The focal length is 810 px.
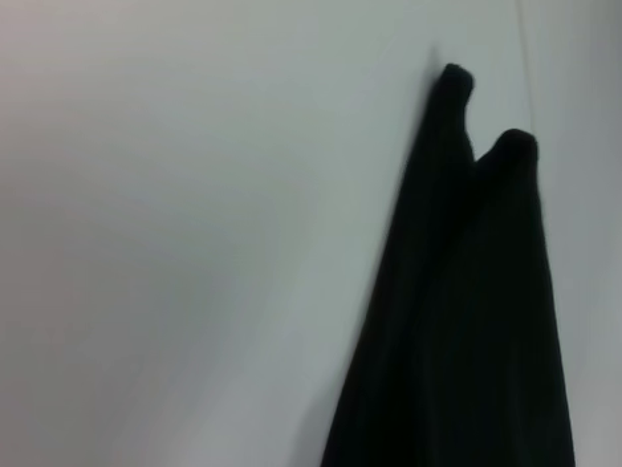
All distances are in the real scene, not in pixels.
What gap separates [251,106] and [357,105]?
2.33 inches

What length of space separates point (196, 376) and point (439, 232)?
0.448 ft

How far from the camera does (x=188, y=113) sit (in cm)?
14.9

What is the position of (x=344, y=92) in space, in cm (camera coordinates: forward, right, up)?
(21.5, 0.9, 3.7)

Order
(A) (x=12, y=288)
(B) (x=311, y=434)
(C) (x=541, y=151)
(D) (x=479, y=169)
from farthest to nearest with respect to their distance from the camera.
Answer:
(C) (x=541, y=151) → (D) (x=479, y=169) → (B) (x=311, y=434) → (A) (x=12, y=288)

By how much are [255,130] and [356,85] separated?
59 mm

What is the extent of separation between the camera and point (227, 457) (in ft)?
0.532

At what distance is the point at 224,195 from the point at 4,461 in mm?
68

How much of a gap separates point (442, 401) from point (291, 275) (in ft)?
0.317

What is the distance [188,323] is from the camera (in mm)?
150

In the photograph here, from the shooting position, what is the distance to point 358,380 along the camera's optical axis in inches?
8.82

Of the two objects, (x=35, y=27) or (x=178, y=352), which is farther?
(x=178, y=352)

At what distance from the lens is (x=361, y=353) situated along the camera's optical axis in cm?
22.8

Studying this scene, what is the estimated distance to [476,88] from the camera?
0.340 metres

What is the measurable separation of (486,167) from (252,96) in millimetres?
146

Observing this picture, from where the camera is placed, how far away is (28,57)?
0.375ft

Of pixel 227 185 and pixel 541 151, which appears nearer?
pixel 227 185

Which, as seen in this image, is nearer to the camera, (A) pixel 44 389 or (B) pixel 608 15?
(A) pixel 44 389

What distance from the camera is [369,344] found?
0.231m

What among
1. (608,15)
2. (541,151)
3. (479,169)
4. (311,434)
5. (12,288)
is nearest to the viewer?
(12,288)

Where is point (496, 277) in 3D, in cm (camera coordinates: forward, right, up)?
(29.1, 6.7, -1.6)

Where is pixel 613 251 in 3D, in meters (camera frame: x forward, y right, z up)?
(0.801, 0.297, -0.018)

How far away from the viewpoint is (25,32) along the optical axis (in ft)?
0.373
